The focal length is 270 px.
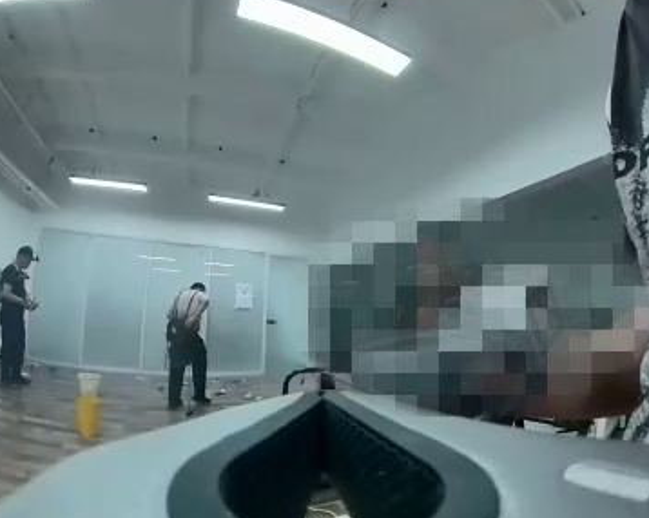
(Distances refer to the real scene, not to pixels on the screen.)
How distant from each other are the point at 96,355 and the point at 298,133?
15.941ft

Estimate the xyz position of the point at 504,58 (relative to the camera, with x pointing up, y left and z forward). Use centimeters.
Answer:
(204.0, -184.4, 214.3)

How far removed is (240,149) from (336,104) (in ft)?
5.885

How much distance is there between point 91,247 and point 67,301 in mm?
1043

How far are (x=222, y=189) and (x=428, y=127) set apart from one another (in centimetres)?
398.9

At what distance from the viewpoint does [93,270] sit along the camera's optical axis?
391.9 centimetres

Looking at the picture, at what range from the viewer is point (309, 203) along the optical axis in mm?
5900

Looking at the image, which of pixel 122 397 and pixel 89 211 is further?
pixel 89 211

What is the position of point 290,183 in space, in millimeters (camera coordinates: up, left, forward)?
(1467, 646, 5195)

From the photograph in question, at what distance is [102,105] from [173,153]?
52.15 inches

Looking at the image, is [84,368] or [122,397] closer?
[122,397]

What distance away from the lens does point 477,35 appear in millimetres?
2081

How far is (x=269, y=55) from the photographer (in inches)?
102.73

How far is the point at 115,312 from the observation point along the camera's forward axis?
12.908 ft

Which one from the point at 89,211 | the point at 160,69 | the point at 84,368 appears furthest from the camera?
the point at 89,211

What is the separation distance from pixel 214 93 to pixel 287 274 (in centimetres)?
355.9

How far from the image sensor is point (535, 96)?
1.988 metres

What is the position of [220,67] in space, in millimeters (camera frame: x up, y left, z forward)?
(2242, 1201, 2703)

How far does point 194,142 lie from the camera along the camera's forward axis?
393.8cm

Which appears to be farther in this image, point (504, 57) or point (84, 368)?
point (84, 368)

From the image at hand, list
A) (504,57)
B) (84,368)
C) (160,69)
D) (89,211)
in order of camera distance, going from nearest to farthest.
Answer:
(504,57), (160,69), (84,368), (89,211)

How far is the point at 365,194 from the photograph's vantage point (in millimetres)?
4555

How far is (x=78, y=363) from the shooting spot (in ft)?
11.223
